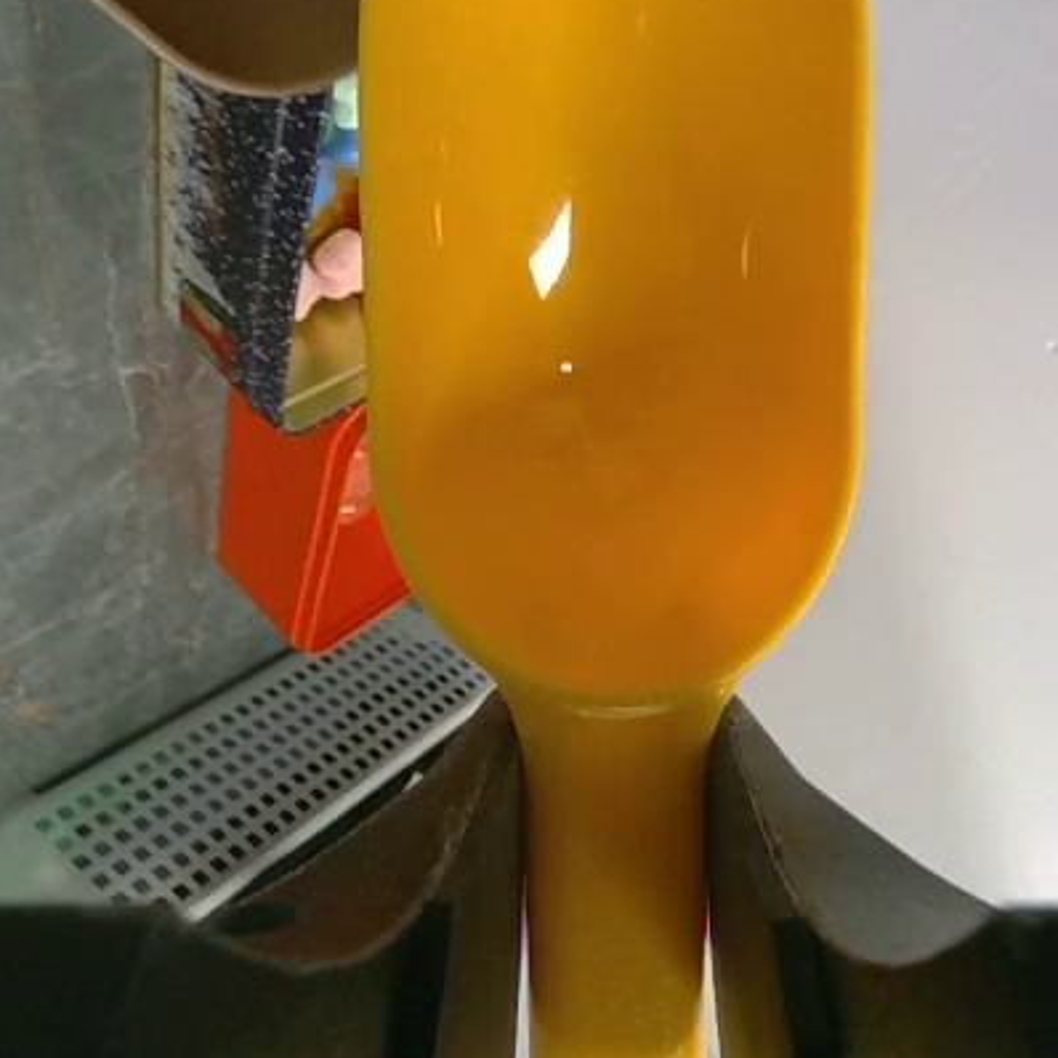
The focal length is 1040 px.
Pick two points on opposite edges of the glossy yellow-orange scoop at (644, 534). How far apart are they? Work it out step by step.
Real size ≈ 4.7 cm
Edge pixels: (389, 534), (841, 534)
Size in the image = 841 - 389 = 452 px
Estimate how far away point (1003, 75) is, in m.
0.472
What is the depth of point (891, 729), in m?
0.632
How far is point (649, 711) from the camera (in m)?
0.115
